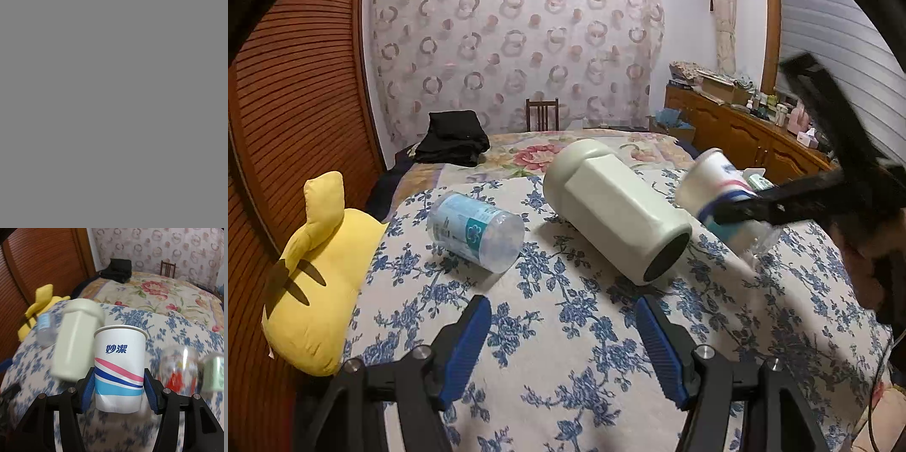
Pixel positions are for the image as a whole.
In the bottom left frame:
Operator: Is the white paper cup located at (120, 371) less than 20 centimetres away from where the picture was taken? True or false?
Robot: True.
Operator: What's the camera's distance to the surface at (72, 382)? Answer in a sentence.
Robot: The distance from the camera to the surface at (72, 382) is 17.8 centimetres.
Operator: Compute the depth difference, the surface at (31, 338) minus the surface at (102, 410). Answer in a sentence.
Robot: Measured from the camera, the surface at (31, 338) sits behind the surface at (102, 410) by 18.4 centimetres.
Operator: How far into the scene is the surface at (194, 289), counting from the camera? Answer in a sentence.
Robot: Looking through the camera, the surface at (194, 289) is about 73.8 centimetres away.
Operator: Not the pixel distance, the real one: how far is the surface at (194, 289) from the white paper cup located at (120, 371)? Answer in a sentence.
Robot: The distance of the surface at (194, 289) from the white paper cup located at (120, 371) is about 117.3 centimetres.
Operator: Is the surface at (114, 388) in excess of 3.7 centimetres from the lens? True or false?
Robot: True.
Operator: The surface at (118, 369) or the surface at (120, 428): which one is nearer the camera? Answer in a sentence.
Robot: When the surface at (118, 369) and the surface at (120, 428) are compared by distance to the camera, the closer is the surface at (118, 369).
Operator: Give the 3D distance separating the surface at (72, 382) and the surface at (118, 369). Answer in a sentence.
Robot: The 3D distance between the surface at (72, 382) and the surface at (118, 369) comes to 12.9 centimetres.
